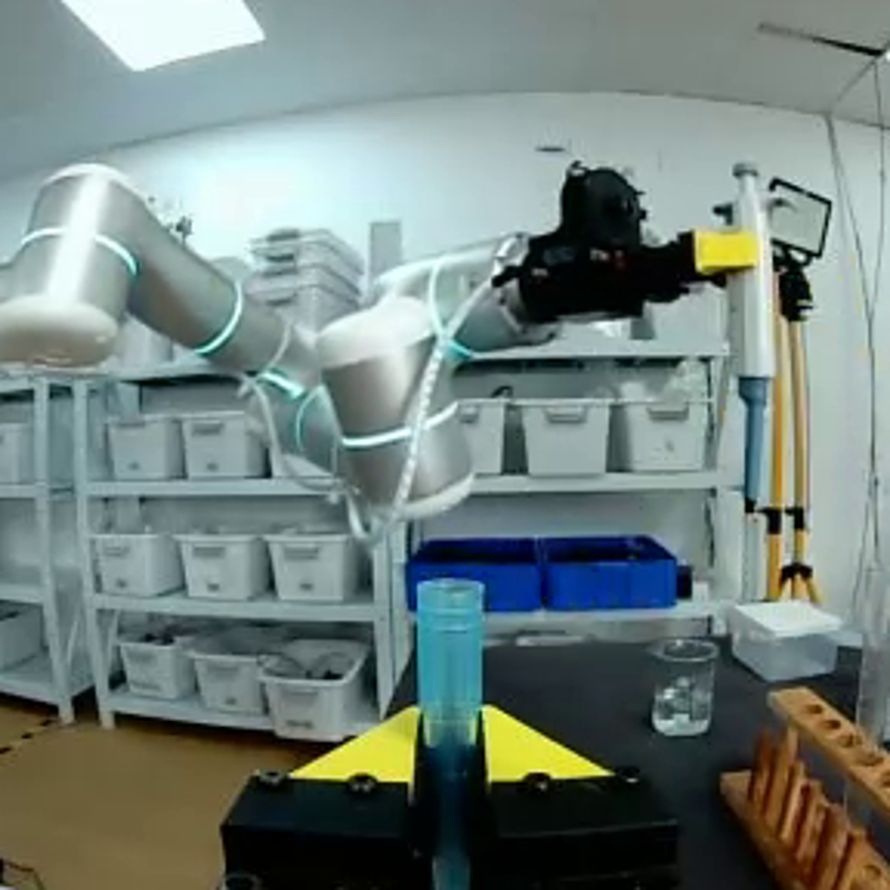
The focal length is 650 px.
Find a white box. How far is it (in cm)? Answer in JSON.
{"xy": [560, 428], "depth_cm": 193.2}
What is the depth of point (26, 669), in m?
2.367
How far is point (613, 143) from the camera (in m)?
2.497
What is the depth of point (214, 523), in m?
2.592
